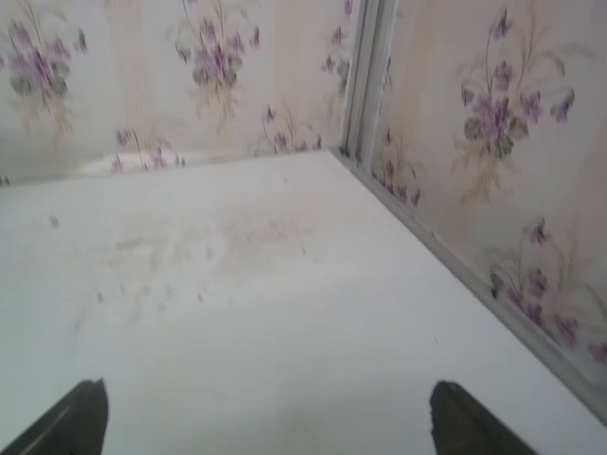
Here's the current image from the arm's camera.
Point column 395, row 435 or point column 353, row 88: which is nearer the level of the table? Point column 395, row 435 is lower.
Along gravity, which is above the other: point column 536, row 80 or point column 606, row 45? It's point column 606, row 45.
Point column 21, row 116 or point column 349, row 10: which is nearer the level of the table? Point column 21, row 116 is lower.
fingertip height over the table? The drop is 11.6 cm.
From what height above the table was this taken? It's 20.9 cm up.
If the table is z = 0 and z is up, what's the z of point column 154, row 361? It's 0.0 cm up.
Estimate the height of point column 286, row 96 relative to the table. Its height is 6.2 cm.
